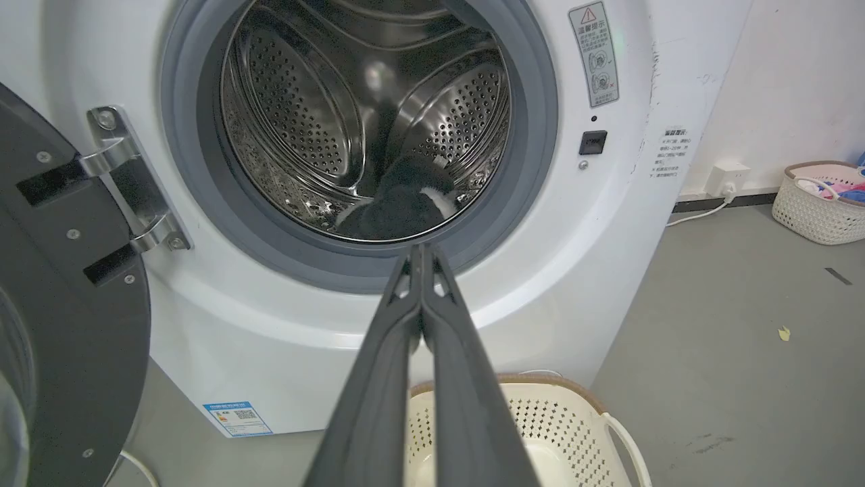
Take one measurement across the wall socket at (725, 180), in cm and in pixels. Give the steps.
Actual span ≈ 10.9 cm
Edge pixels: (719, 197), (734, 161)
Span in the image = sqrt((734 - 719)^2 + (197 - 161)^2) = 39 px
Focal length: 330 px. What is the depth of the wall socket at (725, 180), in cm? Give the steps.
Distance from the camera = focal length * actual span / span in the image = 330 * 10.9 / 39 = 92.2 cm
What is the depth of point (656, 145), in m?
0.287
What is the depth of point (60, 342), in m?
0.235
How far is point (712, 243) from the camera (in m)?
0.902
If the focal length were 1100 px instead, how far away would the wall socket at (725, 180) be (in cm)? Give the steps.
Distance from the camera = focal length * actual span / span in the image = 1100 * 10.9 / 39 = 307.4 cm
